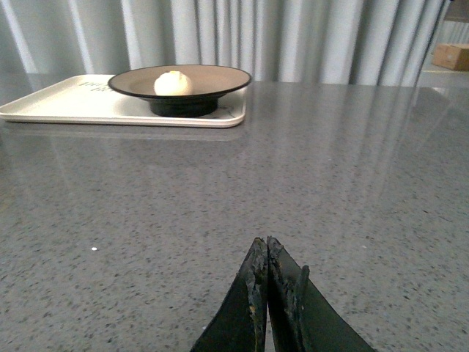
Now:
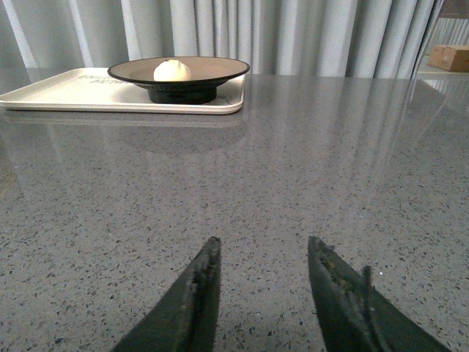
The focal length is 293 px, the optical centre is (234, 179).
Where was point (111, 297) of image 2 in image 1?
[109, 340]
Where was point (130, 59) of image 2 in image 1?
[131, 66]
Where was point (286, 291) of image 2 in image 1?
hidden
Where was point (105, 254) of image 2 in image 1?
[104, 290]
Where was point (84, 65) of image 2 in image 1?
[85, 70]
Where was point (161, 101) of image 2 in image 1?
[162, 113]
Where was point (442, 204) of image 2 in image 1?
[448, 233]
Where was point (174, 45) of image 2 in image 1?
[176, 50]
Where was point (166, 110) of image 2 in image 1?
[167, 123]
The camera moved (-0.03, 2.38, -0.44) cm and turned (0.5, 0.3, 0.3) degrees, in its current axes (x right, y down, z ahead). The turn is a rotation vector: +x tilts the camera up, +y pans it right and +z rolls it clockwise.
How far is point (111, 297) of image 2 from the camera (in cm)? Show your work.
Same point in image 1: (109, 340)
Lens distortion: small
Corrected for the turn = (109, 340) rotated by (-0.5, -0.3, -0.3) degrees = (107, 344)
Parallax in y = 344 − 297 = 47 px
Pixels from centre = 344 − 179 = 165 px
Depth = (focal length × move down − pixels from centre × move ahead) ÷ parallax = (293 × 2.38 − 165 × (-0.44)) ÷ 47 = (697.34 − (-72.6)) ÷ 47 = 769.94 ÷ 47 = 16.4 cm
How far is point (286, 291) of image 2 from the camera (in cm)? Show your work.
Same point in image 1: hidden, so can't triangulate
Estimated depth ≈ 16.3 cm
